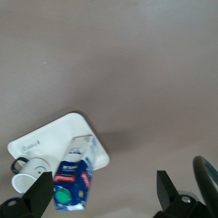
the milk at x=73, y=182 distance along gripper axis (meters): 0.222
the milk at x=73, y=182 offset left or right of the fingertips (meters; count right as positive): -0.084
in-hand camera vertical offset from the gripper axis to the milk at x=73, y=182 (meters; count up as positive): -0.132
